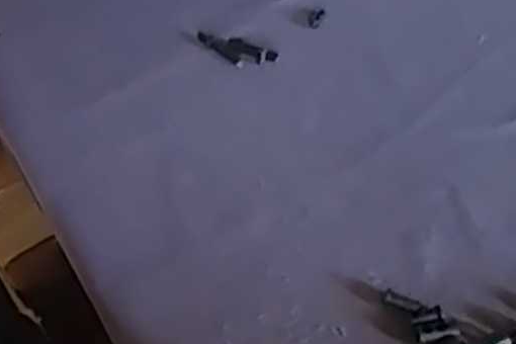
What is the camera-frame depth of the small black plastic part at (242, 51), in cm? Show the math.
Opposite edges: (197, 41), (278, 53)
Physical size across the line of sight ≈ 4.8 cm
Size in the image = sqrt((278 - 197)^2 + (53 - 41)^2) = 82 px
Focal length ≈ 810 px
Distance from the camera = focal length * physical size / size in the image = 810 * 4.8 / 82 = 47.4 cm
